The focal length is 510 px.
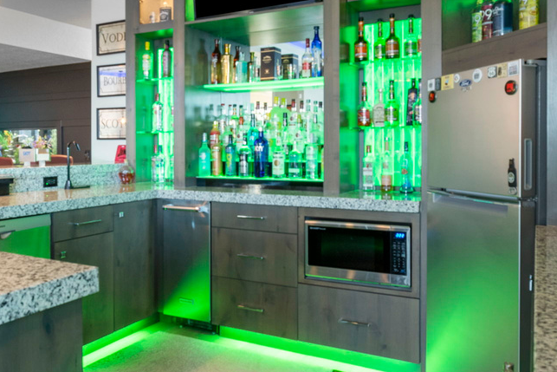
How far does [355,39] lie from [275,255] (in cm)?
137

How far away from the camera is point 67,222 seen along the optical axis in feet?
8.67

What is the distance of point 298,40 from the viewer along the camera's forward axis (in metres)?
3.46

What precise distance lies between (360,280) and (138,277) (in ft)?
4.37

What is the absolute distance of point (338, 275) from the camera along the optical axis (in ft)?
8.91

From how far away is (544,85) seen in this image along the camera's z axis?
2.01 m

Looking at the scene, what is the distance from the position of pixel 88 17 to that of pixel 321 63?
3950 mm

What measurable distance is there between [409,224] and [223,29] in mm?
1848

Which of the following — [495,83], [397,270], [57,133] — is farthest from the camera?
[57,133]

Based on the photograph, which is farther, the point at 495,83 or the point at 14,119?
the point at 14,119

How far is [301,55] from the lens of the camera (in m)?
3.37

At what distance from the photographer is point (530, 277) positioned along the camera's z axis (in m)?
2.04

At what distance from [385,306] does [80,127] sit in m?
6.04

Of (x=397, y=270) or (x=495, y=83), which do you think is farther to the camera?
(x=397, y=270)

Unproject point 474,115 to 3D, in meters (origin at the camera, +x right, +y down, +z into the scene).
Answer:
(0.83, -0.30, 2.18)

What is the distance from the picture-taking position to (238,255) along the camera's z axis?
2.97m

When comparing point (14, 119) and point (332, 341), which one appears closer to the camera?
point (332, 341)

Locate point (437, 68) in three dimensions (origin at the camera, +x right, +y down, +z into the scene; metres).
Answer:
(0.80, -0.59, 2.54)

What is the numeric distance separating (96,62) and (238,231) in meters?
2.40

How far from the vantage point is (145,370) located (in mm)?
2737

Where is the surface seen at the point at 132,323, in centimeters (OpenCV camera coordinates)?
(-88, 82, 311)

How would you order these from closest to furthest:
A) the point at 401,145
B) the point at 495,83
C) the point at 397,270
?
the point at 495,83
the point at 397,270
the point at 401,145

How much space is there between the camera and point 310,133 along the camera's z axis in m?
3.34
